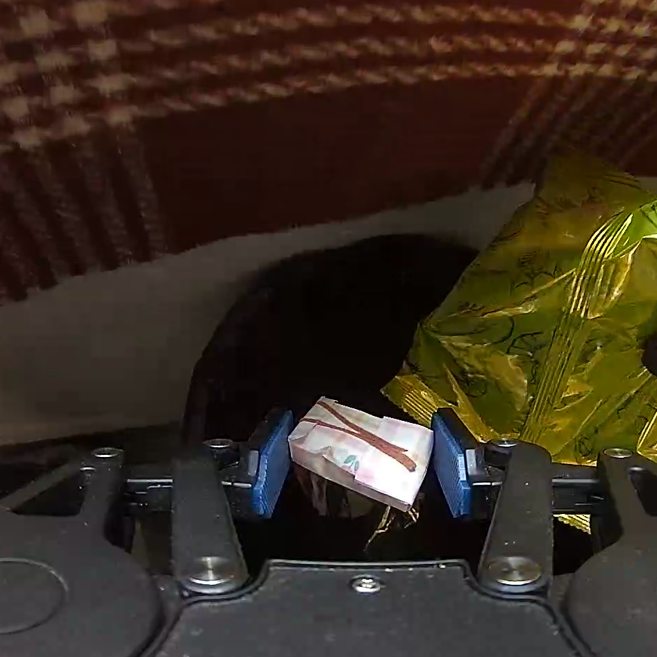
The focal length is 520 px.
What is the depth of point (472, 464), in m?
0.106
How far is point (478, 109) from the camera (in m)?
0.154
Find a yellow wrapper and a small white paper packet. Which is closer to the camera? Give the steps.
Yellow wrapper: pixel (533, 347), depth ≈ 16.1 cm
Small white paper packet: pixel (378, 457), depth ≈ 14.0 cm
Compare the depths: 14.0 < 16.1
Answer: small white paper packet
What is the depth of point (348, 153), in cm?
15.8
